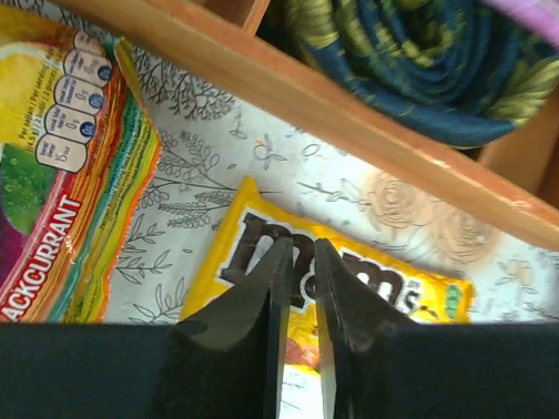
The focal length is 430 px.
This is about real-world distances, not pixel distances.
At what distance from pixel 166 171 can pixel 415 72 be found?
0.298ft

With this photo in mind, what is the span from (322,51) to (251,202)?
0.067 meters

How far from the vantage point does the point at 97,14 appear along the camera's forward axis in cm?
12.8

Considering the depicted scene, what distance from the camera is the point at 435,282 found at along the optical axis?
174 millimetres

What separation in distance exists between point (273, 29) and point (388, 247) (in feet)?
0.340

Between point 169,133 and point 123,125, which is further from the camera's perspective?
point 169,133

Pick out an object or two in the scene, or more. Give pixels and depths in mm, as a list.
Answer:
- yellow packet (398, 284): 166 mm

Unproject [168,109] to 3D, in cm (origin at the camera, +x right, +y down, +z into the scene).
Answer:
(-3.9, -3.5, 15.2)

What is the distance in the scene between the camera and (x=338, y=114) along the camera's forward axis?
0.404ft

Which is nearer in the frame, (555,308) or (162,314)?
(162,314)

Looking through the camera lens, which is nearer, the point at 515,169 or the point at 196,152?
the point at 196,152

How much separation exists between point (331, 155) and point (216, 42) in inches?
3.00

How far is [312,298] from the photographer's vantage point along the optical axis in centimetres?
15.4

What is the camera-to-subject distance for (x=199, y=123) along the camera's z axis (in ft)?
0.510

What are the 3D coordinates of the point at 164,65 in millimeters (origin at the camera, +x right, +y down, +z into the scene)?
(-39, -50, 150)

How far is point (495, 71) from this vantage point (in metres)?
0.128

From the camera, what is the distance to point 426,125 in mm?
115

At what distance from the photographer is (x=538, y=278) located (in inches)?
8.34
